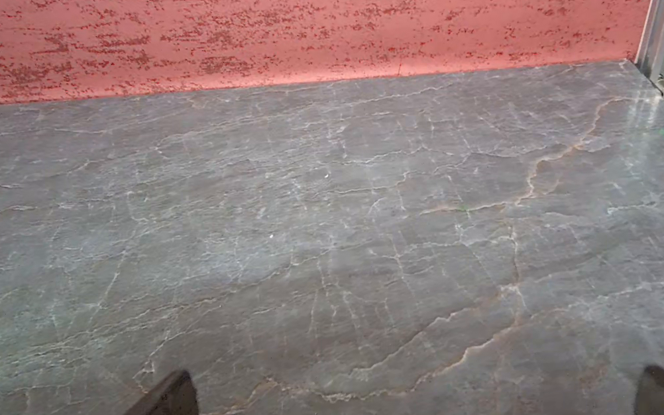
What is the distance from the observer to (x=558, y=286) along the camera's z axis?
0.793ft

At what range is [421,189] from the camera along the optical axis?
317 millimetres

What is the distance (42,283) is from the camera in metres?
0.315

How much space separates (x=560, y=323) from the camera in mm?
227

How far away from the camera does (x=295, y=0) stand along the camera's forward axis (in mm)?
431

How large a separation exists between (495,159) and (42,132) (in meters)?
0.406

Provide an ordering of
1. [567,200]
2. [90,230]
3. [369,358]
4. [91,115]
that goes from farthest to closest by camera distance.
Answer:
[91,115] > [90,230] > [567,200] > [369,358]

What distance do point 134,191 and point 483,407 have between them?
28.3 centimetres

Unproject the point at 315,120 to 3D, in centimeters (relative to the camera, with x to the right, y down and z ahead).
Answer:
(-1.2, -7.4, 40.2)

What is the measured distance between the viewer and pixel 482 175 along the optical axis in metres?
0.316

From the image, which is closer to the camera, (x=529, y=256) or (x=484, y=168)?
(x=529, y=256)

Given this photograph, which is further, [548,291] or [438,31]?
[438,31]

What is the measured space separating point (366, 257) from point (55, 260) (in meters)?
0.202

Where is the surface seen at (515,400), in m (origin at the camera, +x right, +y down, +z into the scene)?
(0.086, 0.083, 0.208)

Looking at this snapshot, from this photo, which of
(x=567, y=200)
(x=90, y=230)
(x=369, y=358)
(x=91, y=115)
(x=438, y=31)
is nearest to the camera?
(x=369, y=358)

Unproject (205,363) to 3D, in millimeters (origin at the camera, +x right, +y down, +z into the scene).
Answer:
(-61, 72, 254)

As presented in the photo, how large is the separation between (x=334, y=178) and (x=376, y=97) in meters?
0.112

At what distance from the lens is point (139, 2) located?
45.2cm

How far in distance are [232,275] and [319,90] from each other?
8.23 inches

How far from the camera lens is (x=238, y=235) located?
0.315 metres

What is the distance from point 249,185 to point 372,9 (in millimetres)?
208

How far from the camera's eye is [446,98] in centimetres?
39.3
